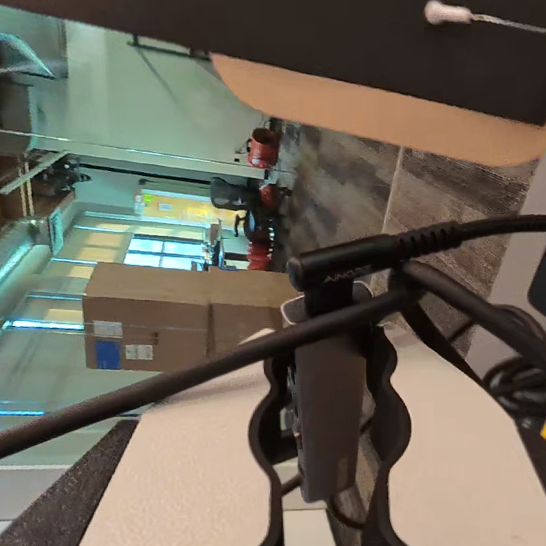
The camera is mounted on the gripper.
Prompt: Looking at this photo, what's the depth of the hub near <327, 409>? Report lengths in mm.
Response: 127 mm

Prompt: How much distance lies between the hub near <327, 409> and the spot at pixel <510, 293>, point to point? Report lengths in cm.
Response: 48.7 cm

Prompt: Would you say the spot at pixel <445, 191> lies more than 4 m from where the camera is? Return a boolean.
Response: false

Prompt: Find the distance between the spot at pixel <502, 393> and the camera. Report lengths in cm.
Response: 20.8 cm

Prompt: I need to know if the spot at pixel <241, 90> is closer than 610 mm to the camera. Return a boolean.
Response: true

